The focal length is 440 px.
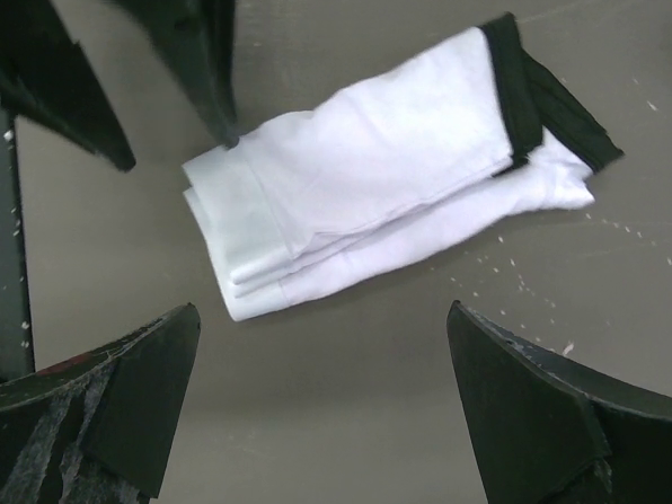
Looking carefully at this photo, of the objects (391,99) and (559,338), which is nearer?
(391,99)

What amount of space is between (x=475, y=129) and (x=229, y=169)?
0.130 m

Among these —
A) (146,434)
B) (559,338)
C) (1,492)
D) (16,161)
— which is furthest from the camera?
(559,338)

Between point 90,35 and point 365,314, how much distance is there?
0.705ft

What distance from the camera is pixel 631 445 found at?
6.1 cm

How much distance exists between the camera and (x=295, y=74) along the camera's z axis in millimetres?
250

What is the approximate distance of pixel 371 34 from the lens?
10.02 inches

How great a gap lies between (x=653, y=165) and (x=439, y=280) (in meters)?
0.156

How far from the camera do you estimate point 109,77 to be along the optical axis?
238 mm

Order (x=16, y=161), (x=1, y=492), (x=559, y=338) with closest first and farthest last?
1. (x=1, y=492)
2. (x=16, y=161)
3. (x=559, y=338)

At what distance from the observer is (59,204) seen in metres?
0.236

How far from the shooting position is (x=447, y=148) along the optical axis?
23.2 centimetres

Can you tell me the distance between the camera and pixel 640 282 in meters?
0.276

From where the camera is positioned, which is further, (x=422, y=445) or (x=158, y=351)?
(x=422, y=445)

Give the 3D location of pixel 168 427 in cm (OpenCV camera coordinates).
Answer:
(-4.6, 4.9, 12.1)

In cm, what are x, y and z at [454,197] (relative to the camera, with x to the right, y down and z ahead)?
(6.3, -2.9, 23.5)

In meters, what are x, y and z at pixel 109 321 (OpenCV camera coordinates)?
(-0.124, 0.038, 0.240)

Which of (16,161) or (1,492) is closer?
(1,492)

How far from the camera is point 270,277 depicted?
220 mm

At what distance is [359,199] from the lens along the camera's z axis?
0.747 feet

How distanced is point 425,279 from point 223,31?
16.5 centimetres

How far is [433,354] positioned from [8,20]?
24.7cm

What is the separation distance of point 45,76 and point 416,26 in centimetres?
19.3
